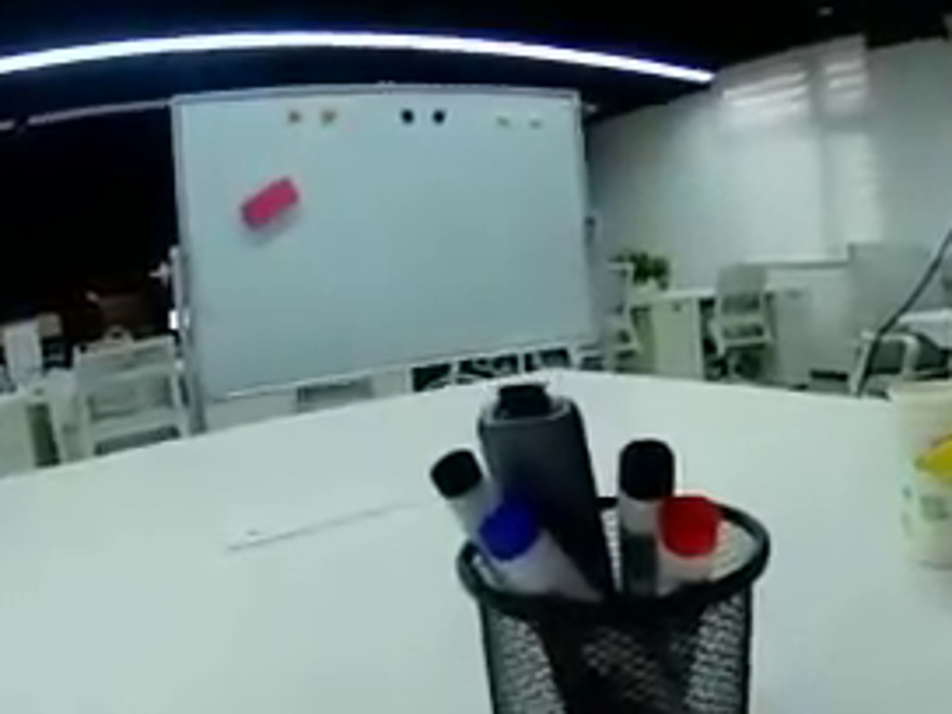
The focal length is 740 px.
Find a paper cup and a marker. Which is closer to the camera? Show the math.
Paper cup: pixel (946, 519), depth ≈ 36.0 cm
Marker: pixel (691, 519), depth ≈ 16.4 cm
Comparison: 16.4 < 36.0
Closer to the camera: marker
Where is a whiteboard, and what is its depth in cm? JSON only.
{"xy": [425, 246], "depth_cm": 146.3}
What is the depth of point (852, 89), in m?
4.579
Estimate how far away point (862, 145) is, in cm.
462.9
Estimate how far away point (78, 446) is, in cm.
295.3
